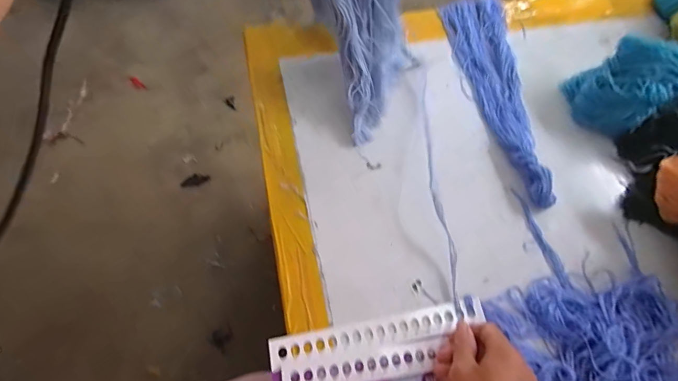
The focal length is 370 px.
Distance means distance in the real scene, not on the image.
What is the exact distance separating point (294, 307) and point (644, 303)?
16.01 inches

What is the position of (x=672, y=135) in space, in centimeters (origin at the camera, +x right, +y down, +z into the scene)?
(45.9, -7.6, 49.6)

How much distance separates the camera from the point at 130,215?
1242 millimetres

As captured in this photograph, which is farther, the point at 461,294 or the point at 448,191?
the point at 448,191

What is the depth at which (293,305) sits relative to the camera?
16.48 inches

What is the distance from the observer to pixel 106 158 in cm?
129.6

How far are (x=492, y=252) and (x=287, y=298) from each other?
0.852 ft

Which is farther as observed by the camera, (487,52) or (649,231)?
(487,52)

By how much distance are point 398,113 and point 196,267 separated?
82.3 cm

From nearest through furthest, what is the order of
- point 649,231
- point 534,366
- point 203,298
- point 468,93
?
point 534,366 < point 649,231 < point 468,93 < point 203,298

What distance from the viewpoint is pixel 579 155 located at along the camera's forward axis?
1.798ft

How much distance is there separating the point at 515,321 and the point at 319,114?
372mm

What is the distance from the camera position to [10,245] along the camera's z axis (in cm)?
114.6

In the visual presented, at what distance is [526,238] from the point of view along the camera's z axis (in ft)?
1.535

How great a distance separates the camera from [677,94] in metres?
0.493

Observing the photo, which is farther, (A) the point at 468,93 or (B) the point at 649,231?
(A) the point at 468,93

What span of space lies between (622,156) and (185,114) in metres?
1.324

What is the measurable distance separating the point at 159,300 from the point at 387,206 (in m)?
0.874

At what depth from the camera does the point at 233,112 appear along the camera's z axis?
1.398 meters

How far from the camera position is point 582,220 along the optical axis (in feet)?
1.638

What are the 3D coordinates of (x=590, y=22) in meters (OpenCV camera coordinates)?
(0.469, -0.313, 0.681)

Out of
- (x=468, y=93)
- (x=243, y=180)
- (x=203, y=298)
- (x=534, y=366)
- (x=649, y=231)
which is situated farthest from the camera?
(x=243, y=180)

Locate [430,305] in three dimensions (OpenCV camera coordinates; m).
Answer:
(0.106, 0.133, 0.420)
